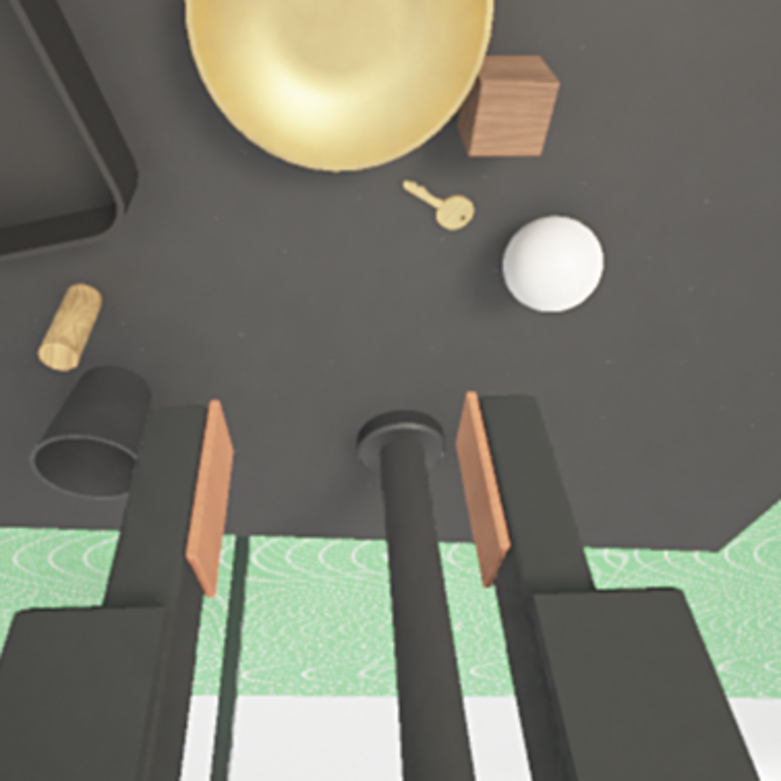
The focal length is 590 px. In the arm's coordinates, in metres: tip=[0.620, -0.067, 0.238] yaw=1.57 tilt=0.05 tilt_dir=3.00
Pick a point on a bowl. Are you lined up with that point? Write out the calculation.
Bowl: pixel (338, 5)
Spot straight below the gripper: (327, 15)
Error right in the image ≈ 0.007 m
Error up in the image ≈ 0.005 m
Image right, in the arm's axes = (cos(yaw), sin(yaw)) = (cos(1.57), sin(1.57)) = (0.001, 1.000)
Image up, in the arm's axes = (-sin(yaw), cos(yaw)) = (-1.000, 0.001)
Move = error right * image right + error up * image up = 0.007 * (0.001, 1.000) + 0.005 * (-1.000, 0.001) = (-0.005, 0.007) m
Target = tip + move = (0.620, -0.067) + (-0.005, 0.007) = (0.615, -0.060) m
Distance to move = sqrt((-0.005)^2 + 0.007^2) = 0.009 m
Lined up (within 0.02 m)? 0.009 < 0.02, so yes
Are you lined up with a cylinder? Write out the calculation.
Cylinder: pixel (71, 328)
Spot straight below the gripper: (327, 15)
Error right in the image ≈ -0.193 m
Error up in the image ≈ -0.188 m
Image right, in the arm's axes = (cos(yaw), sin(yaw)) = (cos(1.57), sin(1.57)) = (0.001, 1.000)
Image up, in the arm's axes = (-sin(yaw), cos(yaw)) = (-1.000, 0.001)
Move = error right * image right + error up * image up = -0.193 * (0.001, 1.000) + (-0.188) * (-1.000, 0.001) = (0.188, -0.193) m
Target = tip + move = (0.620, -0.067) + (0.188, -0.193) = (0.808, -0.260) m
Distance to move = sqrt(0.188^2 + (-0.193)^2) = 0.269 m
Lined up (within 0.02 m)? 0.269 >= 0.02, so no
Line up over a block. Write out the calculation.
Block: pixel (508, 106)
Spot straight below the gripper: (327, 15)
Error right in the image ≈ 0.101 m
Error up in the image ≈ -0.038 m
Image right, in the arm's axes = (cos(yaw), sin(yaw)) = (cos(1.57), sin(1.57)) = (0.001, 1.000)
Image up, in the arm's axes = (-sin(yaw), cos(yaw)) = (-1.000, 0.001)
Move = error right * image right + error up * image up = 0.101 * (0.001, 1.000) + (-0.038) * (-1.000, 0.001) = (0.038, 0.101) m
Target = tip + move = (0.620, -0.067) + (0.038, 0.101) = (0.658, 0.034) m
Distance to move = sqrt(0.038^2 + 0.101^2) = 0.108 m
Lined up before the move (within 0.02 m)? 0.108 >= 0.02, so no
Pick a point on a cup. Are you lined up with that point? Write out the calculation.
Cup: pixel (102, 417)
Spot straight below the gripper: (327, 15)
Error right in the image ≈ -0.192 m
Error up in the image ≈ -0.272 m
Image right, in the arm's axes = (cos(yaw), sin(yaw)) = (cos(1.57), sin(1.57)) = (0.001, 1.000)
Image up, in the arm's axes = (-sin(yaw), cos(yaw)) = (-1.000, 0.001)
Move = error right * image right + error up * image up = -0.192 * (0.001, 1.000) + (-0.272) * (-1.000, 0.001) = (0.272, -0.192) m
Target = tip + move = (0.620, -0.067) + (0.272, -0.192) = (0.892, -0.259) m
Distance to move = sqrt(0.272^2 + (-0.192)^2) = 0.333 m
Lined up (within 0.02 m)? 0.333 >= 0.02, so no
